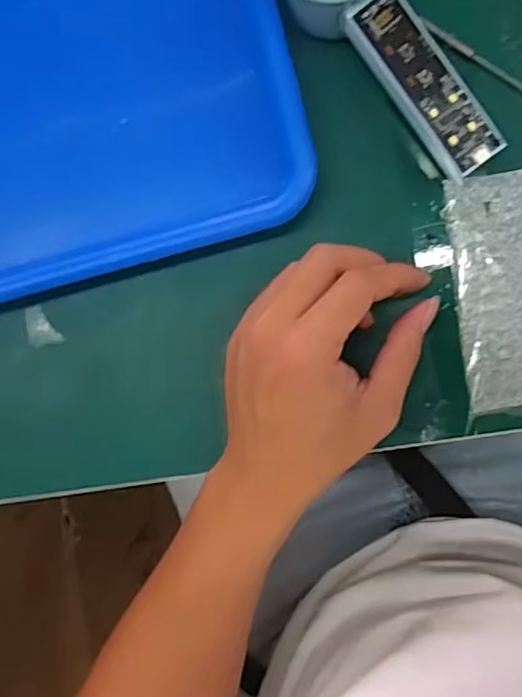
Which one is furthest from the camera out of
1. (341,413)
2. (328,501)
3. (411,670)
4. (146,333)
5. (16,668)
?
(16,668)

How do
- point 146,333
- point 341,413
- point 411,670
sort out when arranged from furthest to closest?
1. point 146,333
2. point 411,670
3. point 341,413

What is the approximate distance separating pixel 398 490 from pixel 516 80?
0.300 metres

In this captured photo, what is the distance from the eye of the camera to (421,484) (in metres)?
0.471

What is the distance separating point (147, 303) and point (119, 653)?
0.187 metres

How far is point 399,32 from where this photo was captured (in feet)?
0.952

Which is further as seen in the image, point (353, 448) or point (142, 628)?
point (142, 628)

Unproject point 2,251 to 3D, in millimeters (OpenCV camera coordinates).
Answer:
(-158, -60, 392)

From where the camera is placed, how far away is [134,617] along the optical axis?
342mm

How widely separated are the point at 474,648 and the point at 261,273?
8.70 inches

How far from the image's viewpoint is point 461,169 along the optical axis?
29.5cm

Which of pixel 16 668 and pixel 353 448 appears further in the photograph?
pixel 16 668

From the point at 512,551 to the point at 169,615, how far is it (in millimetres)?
217

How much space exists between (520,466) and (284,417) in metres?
0.249

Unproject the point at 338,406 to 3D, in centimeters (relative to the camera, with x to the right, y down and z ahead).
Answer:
(3.6, 2.6, 28.3)

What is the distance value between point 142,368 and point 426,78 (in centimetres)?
21.2

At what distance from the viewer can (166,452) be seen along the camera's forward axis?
35.5 cm

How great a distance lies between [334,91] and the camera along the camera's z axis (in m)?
0.333

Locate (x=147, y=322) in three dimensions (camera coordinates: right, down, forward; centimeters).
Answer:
(-6.4, -1.5, 35.9)

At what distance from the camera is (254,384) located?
293 millimetres

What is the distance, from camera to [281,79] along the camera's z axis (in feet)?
1.033

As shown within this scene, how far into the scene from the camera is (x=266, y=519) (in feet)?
0.985
